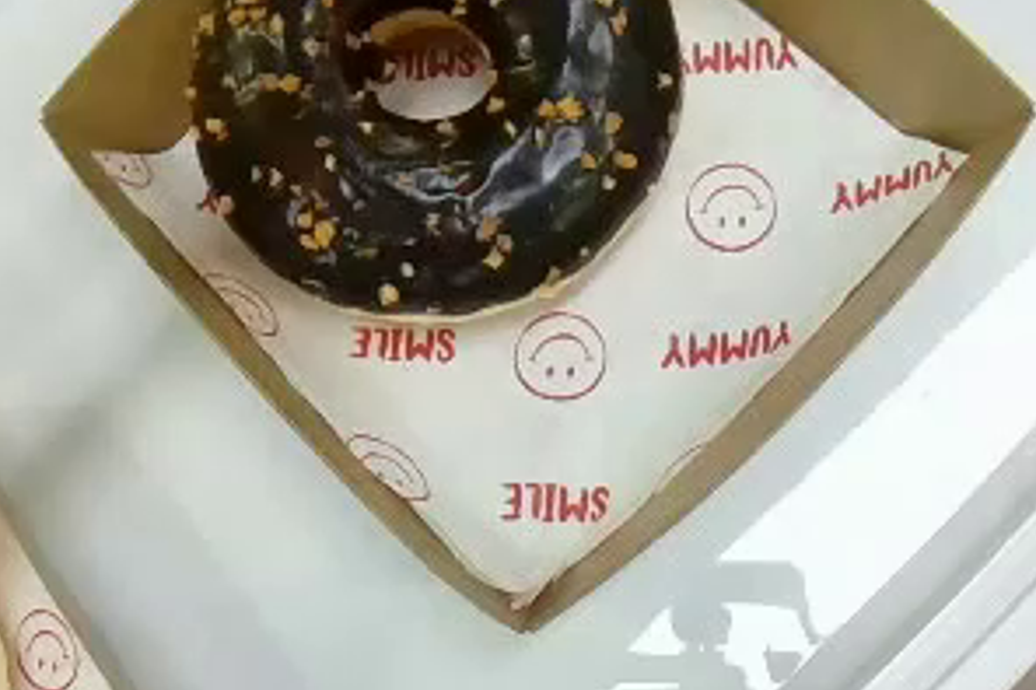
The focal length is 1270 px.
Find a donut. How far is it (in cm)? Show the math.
Location: (383, 211)
Edges: (190, 84), (677, 84)
Size in the image = 677 - 190 = 487 px
Physical size ≈ 9.1 cm
Depth = focal length × physical size / size in the image = 1270 × 9.1 / 487 = 23.7 cm
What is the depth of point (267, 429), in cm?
25.4
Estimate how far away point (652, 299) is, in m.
0.236
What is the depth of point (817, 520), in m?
0.225
